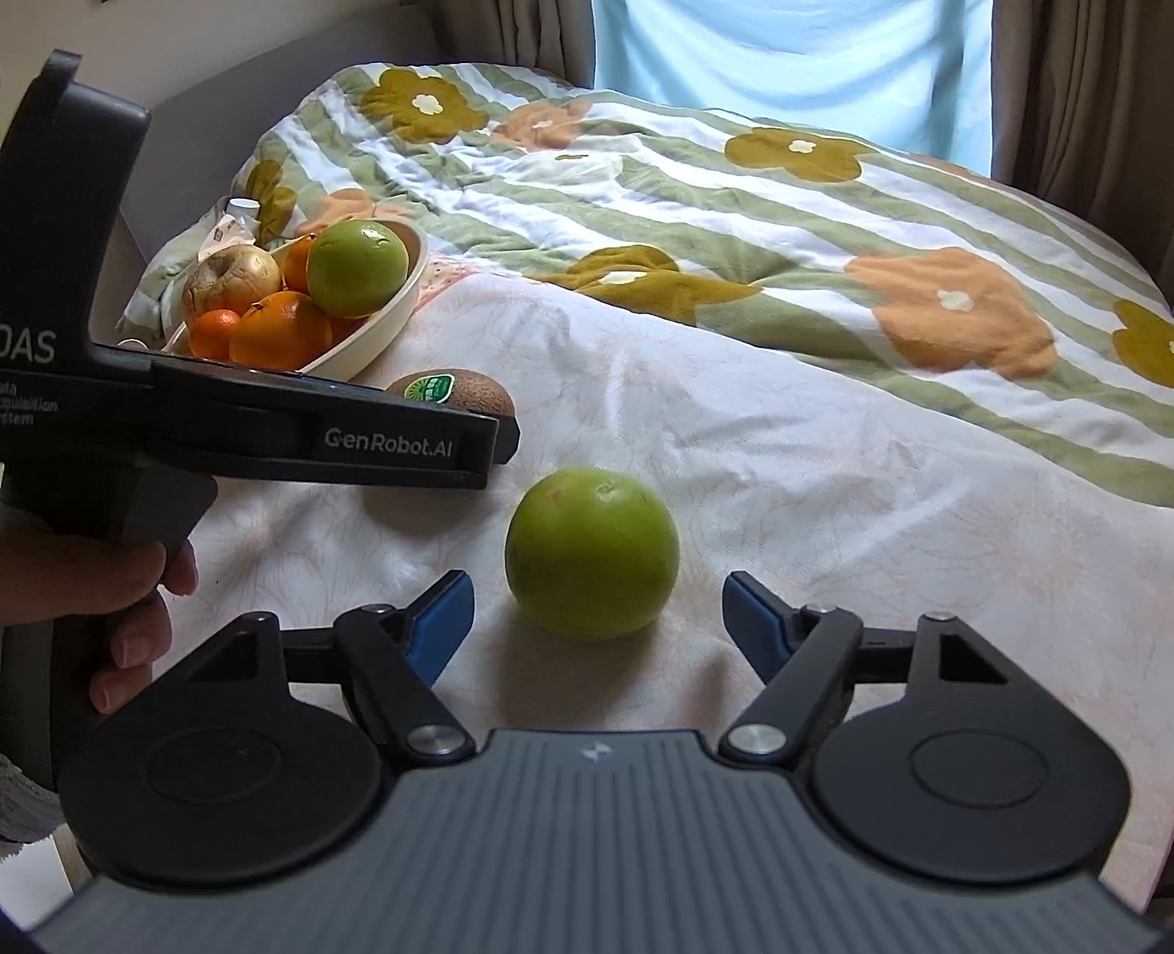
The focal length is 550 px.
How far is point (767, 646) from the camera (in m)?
0.102
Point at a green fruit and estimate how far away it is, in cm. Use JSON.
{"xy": [593, 551], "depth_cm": 14.4}
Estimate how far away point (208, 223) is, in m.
0.954
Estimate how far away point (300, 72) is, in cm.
102.9
